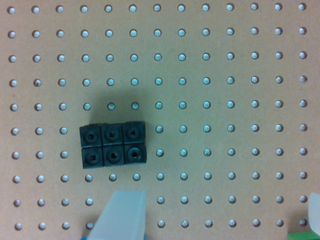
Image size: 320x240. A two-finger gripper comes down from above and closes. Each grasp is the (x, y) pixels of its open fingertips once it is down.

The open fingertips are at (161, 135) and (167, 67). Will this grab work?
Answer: No

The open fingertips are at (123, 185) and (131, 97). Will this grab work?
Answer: Yes

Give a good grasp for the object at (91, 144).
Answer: [[113, 111], [120, 172]]

